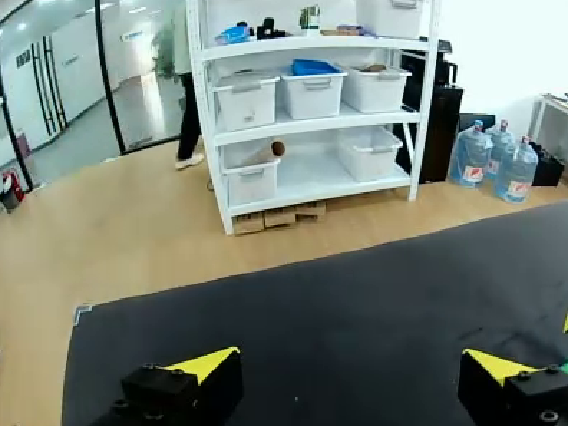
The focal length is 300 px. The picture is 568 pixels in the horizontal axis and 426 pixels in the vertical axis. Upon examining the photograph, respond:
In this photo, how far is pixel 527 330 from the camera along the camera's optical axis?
270 millimetres

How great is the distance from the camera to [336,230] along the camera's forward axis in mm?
1619

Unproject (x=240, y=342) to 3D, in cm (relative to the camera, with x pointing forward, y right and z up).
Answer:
(33.2, -5.7, -14.9)

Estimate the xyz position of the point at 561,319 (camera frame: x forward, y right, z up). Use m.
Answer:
(0.265, 0.376, -0.142)

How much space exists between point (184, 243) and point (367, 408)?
1584 millimetres

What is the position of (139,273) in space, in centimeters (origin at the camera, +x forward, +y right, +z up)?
(152.6, -81.6, -30.5)

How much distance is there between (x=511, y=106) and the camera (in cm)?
190.6

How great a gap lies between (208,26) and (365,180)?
1289 millimetres

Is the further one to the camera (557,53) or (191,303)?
(557,53)

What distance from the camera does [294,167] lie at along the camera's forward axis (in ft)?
6.108

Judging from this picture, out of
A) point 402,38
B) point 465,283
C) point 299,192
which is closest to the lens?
point 465,283

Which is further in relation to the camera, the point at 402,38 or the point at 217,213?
the point at 217,213

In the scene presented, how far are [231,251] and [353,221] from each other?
2.259 ft

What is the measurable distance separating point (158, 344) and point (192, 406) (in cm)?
31.7

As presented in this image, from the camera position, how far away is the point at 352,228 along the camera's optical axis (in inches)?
63.51

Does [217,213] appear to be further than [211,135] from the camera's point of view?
Yes

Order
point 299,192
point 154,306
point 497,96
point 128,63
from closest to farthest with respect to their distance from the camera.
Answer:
point 154,306, point 299,192, point 497,96, point 128,63

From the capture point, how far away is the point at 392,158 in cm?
164.6

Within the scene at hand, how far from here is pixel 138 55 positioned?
2.416 metres

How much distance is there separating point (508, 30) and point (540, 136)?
1.160 metres

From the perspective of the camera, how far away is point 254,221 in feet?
5.542

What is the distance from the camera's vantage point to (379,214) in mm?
1686

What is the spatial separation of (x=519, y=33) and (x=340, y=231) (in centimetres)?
215.6
